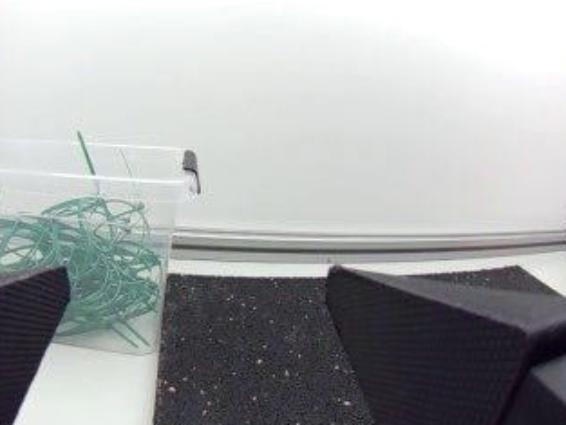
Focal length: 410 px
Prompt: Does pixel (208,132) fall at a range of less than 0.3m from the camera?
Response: No

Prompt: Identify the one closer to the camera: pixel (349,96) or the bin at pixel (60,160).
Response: Pixel (349,96) and the bin at pixel (60,160) differ in depth, and the closer of them is the bin at pixel (60,160).

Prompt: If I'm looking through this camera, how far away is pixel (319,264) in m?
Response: Judging by eye, pixel (319,264) is 0.636m from the camera.

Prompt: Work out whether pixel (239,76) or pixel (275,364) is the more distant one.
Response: Ranking pixel (239,76) and pixel (275,364) by depth, the farther comes out as pixel (239,76).

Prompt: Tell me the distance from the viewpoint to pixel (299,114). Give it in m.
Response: From the viewpoint of this photo, pixel (299,114) is 0.624m away.

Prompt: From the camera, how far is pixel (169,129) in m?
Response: The estimated depth of pixel (169,129) from the camera is 0.583m.

